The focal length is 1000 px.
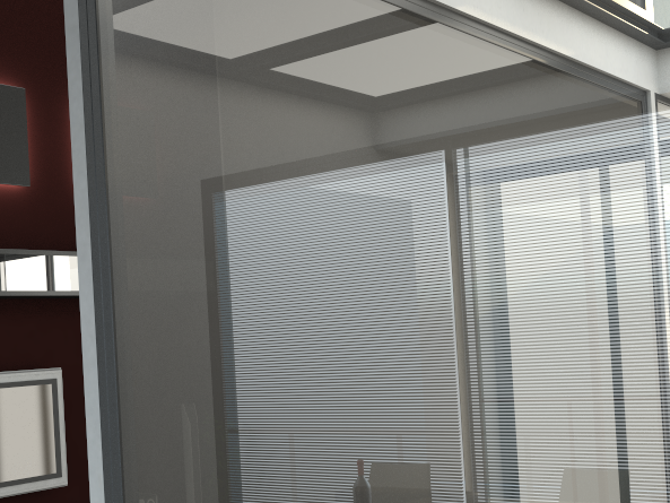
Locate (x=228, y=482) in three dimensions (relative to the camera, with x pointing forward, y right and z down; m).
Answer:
(1.98, -0.21, 0.45)

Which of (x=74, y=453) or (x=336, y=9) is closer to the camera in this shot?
(x=336, y=9)

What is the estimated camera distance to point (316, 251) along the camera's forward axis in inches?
72.7

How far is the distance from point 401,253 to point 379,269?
6 centimetres

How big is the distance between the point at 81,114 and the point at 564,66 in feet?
3.88

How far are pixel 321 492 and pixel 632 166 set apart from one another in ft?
2.69

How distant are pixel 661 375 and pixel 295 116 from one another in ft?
2.76

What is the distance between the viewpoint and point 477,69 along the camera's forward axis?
64.3 inches

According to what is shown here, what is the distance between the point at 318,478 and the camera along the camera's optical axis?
6.00ft

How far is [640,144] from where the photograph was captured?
1.45m

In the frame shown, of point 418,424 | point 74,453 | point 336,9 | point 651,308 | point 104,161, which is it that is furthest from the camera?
point 74,453

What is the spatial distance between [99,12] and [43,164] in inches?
207

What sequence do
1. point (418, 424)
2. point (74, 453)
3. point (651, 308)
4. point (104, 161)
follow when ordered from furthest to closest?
1. point (74, 453)
2. point (104, 161)
3. point (418, 424)
4. point (651, 308)

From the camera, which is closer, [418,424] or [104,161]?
[418,424]

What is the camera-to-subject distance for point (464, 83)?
165 centimetres

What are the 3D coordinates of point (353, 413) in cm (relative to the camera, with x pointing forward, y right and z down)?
(178, 3, 29)

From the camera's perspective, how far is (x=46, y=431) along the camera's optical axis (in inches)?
269

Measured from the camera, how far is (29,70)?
23.9 ft

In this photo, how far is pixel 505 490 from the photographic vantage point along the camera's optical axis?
157 centimetres

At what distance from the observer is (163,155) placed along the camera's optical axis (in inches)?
83.6

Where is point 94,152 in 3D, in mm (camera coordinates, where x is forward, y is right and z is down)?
(2263, -522, -215)

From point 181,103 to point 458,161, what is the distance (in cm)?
69
